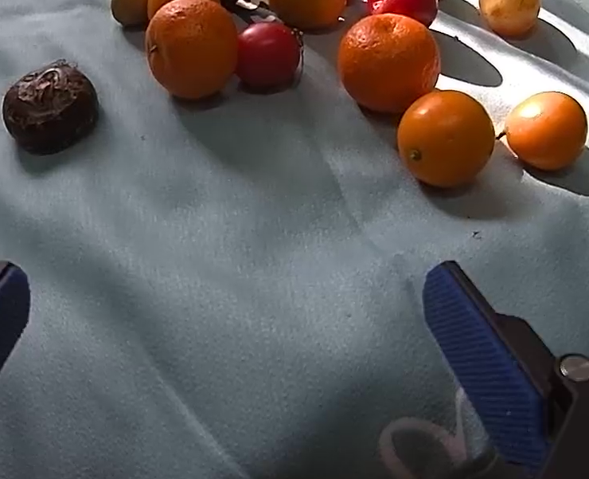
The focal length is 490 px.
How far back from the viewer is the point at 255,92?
0.21 metres

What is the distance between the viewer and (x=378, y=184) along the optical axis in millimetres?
192

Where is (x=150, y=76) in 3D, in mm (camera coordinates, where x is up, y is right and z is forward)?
(76, -68, 215)

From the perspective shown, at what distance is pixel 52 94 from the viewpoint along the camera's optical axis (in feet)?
0.58

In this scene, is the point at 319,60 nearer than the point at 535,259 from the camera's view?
No

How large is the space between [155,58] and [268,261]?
0.10 meters

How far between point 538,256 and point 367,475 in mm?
94

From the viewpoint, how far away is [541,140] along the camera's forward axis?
18.5 cm

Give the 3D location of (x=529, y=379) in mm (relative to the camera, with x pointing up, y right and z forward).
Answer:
(-26, 41, 77)

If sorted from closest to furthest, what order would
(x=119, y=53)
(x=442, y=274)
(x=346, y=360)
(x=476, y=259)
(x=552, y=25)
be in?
(x=442, y=274), (x=346, y=360), (x=476, y=259), (x=119, y=53), (x=552, y=25)

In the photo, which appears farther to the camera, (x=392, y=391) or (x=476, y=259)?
(x=476, y=259)

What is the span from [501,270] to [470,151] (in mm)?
47

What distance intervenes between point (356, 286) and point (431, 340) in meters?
0.03

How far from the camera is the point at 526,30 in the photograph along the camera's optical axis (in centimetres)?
25.2

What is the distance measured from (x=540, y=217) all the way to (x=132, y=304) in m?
0.15

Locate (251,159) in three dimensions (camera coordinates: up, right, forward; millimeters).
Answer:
(32, -17, 193)

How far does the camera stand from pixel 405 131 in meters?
0.18

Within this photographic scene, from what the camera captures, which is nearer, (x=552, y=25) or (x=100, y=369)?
(x=100, y=369)

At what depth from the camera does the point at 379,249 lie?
165 mm

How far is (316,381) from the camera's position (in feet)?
0.43

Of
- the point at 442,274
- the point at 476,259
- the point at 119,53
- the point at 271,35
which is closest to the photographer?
the point at 442,274

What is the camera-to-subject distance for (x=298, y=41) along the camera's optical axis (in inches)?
8.17

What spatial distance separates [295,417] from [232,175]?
9.8 centimetres
